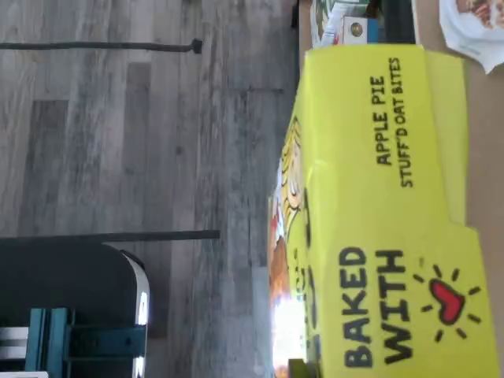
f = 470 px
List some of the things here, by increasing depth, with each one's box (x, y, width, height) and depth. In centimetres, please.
white plastic package: [439, 0, 65, 73]; 31.3 cm
small white box: [343, 17, 35, 28]; 85.6 cm

